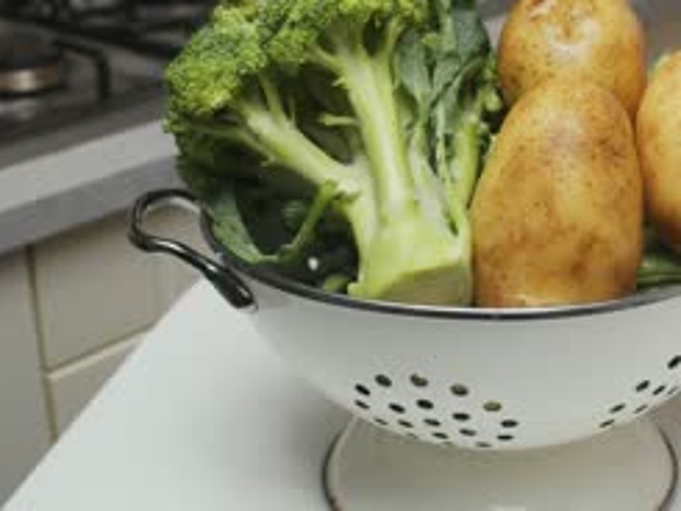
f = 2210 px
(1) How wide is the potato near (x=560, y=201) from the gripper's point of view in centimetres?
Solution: 6.7 centimetres.
